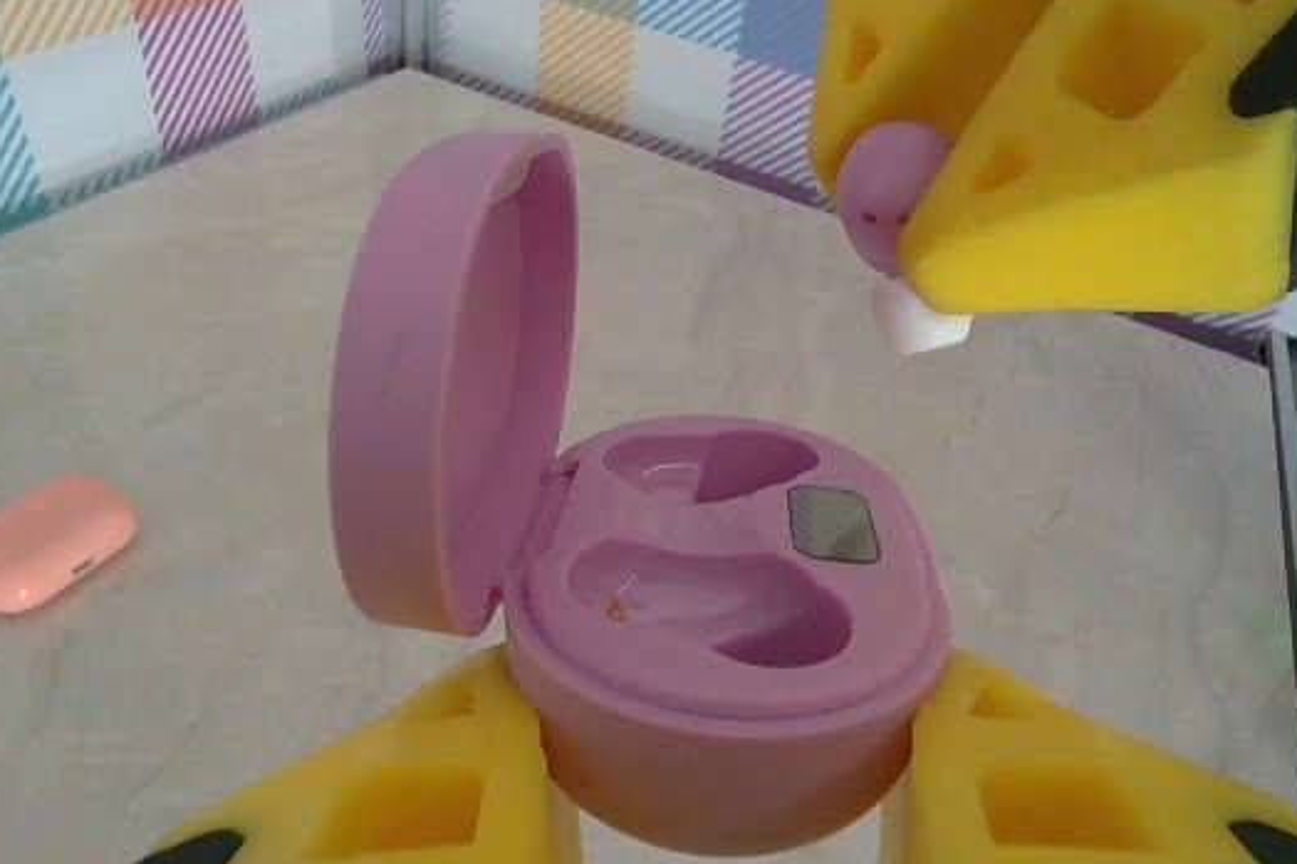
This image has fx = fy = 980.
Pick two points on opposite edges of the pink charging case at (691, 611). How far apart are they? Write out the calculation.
Physical span ≈ 5.5 cm
Edge pixels: (356, 266), (875, 800)
Apparent span = √((875 − 356)² + (800 − 266)²) = 745 px
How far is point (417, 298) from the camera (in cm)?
6.4
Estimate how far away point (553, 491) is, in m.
0.100
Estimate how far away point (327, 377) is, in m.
0.492
